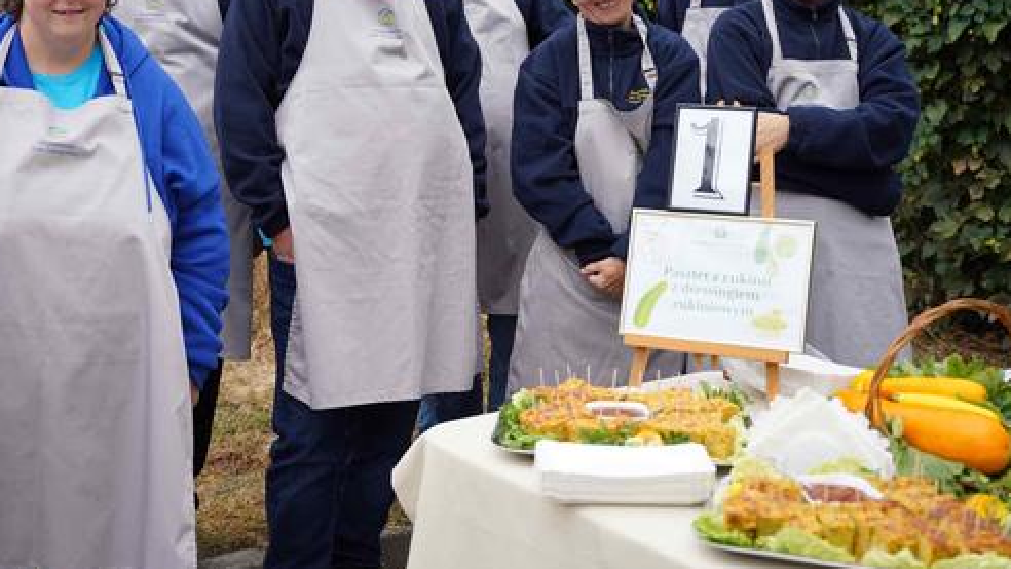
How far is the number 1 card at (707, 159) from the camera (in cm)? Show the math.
Endpoints: (713, 105), (713, 213)
Physical size ≈ 26.8 cm
Size in pixels = 213 − 105 = 108 px
Focal length ≈ 1460 px
Distance = focal length × physical size / size in pixels = 1460 × 26.8 / 108 = 362.3 cm
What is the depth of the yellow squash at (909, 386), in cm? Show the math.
Endpoints: (852, 382), (987, 391)
Physical size ≈ 27.3 cm
Size in pixels = √((987 − 852)² + (391 − 382)²) = 135 px
Distance = focal length × physical size / size in pixels = 1460 × 27.3 / 135 = 295.2 cm
